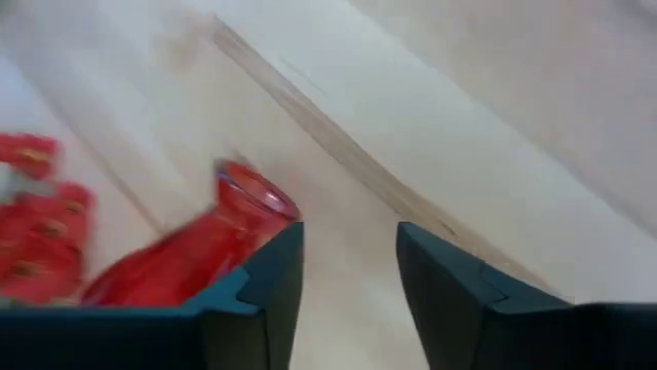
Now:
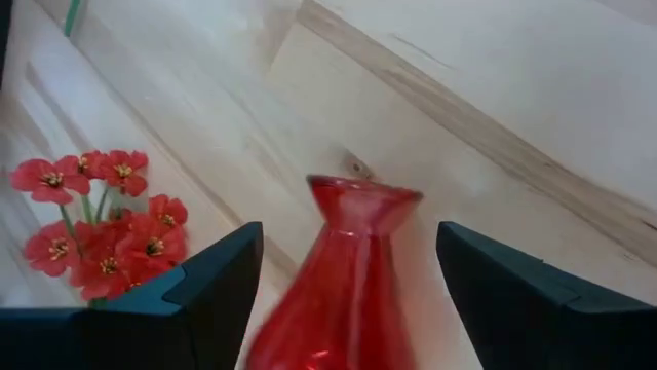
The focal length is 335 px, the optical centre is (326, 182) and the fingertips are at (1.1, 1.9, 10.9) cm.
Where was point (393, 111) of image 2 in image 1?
[278, 125]
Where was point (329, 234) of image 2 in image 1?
[213, 215]
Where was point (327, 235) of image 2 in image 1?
[212, 215]
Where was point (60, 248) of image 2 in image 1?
out of view
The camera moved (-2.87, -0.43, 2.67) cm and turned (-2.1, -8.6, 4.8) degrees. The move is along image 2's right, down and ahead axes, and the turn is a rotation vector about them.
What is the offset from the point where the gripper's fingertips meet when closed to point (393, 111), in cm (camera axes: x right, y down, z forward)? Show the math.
Match in image 1: (278, 125)
Lens distortion: small
With the camera's turn undone = (278, 125) rotated by (2.1, 8.6, -4.8) degrees = (323, 115)
Disparity in x = 323 − 393 = -70 px
Pixels from centre = 323 − 326 = -3 px
Depth = (focal length × move right − pixels from centre × move ahead) / disparity = (335 × (-2.87) − (-3) × 2.67) / (-70) = (-961.45 − (-8.01)) / (-70) = -953.44 / (-70) = 13.6 cm
Right of the camera = (x − centre x) × depth / focal length = (393 − 326) × 13.6 / 335 = 2.7 cm
Down from the camera = (y − centre y) × depth / focal length = (111 − 182) × 13.6 / 335 = -2.9 cm
Offset = (right, down, depth) − fingertips = (2.7, -2.9, 13.6) − (1.1, 1.9, 10.9) = (1.6, -4.8, 2.7) cm
Would the fingertips close on that exact spot? no
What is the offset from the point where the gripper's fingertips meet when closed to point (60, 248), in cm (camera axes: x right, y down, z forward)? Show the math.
Match in image 1: out of view, so can't triangulate
Depth ≈ 19.5 cm
Right of the camera ≈ -15.7 cm
Down from the camera ≈ 3.9 cm
Offset = (right, down, depth) − fingertips = (-15.7, 3.9, 19.5) − (1.1, 1.9, 10.9) = (-16.8, 2.0, 8.6) cm
Would the fingertips close on that exact spot? no
